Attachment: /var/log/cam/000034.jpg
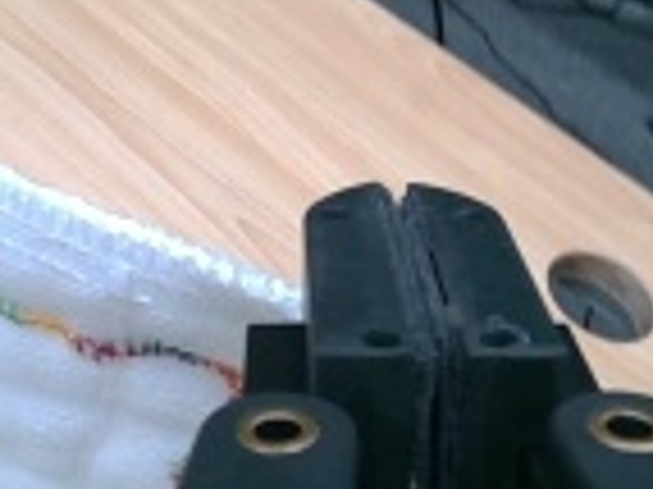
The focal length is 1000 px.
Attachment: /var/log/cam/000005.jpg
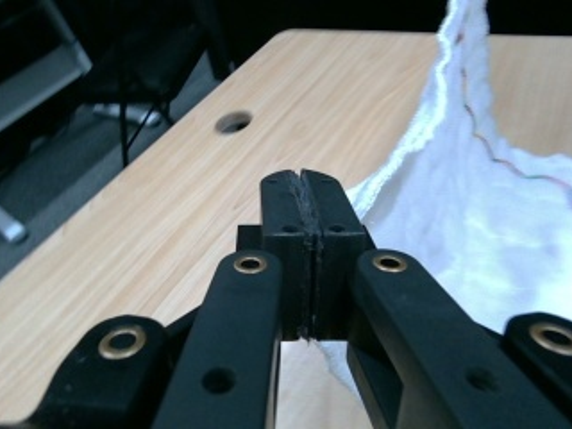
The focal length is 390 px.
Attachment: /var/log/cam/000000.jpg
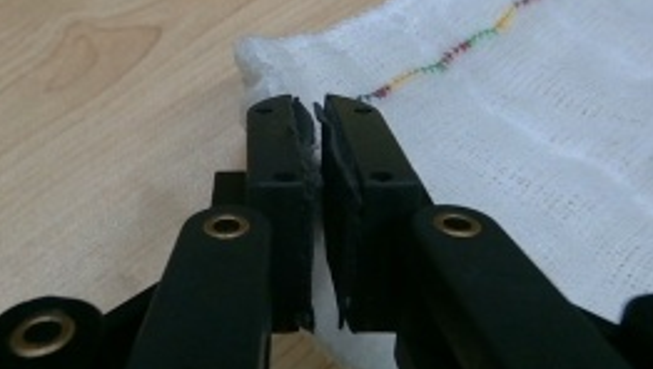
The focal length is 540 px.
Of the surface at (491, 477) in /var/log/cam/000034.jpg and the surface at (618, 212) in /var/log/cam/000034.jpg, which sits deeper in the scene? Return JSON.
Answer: {"value": "surface at (618, 212) in /var/log/cam/000034.jpg"}
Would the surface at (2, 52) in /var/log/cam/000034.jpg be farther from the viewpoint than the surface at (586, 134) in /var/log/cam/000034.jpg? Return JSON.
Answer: {"value": false}
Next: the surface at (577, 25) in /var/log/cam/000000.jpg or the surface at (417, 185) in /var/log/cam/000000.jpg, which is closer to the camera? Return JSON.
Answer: {"value": "surface at (417, 185) in /var/log/cam/000000.jpg"}
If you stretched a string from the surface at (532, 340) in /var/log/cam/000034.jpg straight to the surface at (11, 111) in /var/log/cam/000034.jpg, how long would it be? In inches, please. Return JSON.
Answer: {"value_in": 15}
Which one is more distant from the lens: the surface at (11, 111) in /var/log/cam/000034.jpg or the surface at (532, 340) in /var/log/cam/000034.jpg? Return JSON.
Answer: {"value": "surface at (11, 111) in /var/log/cam/000034.jpg"}
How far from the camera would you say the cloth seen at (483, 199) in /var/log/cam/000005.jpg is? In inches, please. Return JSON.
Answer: {"value_in": 12}
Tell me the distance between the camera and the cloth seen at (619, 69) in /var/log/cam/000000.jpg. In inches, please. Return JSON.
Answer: {"value_in": 7}
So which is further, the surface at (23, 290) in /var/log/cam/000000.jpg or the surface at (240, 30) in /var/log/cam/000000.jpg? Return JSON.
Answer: {"value": "surface at (240, 30) in /var/log/cam/000000.jpg"}
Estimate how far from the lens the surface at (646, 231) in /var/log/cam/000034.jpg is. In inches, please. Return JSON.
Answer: {"value_in": 19}
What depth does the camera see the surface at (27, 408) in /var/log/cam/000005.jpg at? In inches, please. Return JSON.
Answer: {"value_in": 11}
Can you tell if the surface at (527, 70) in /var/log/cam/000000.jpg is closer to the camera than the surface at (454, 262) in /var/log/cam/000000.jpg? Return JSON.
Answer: {"value": false}
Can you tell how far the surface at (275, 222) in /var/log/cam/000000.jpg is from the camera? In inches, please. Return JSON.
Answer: {"value_in": 3}
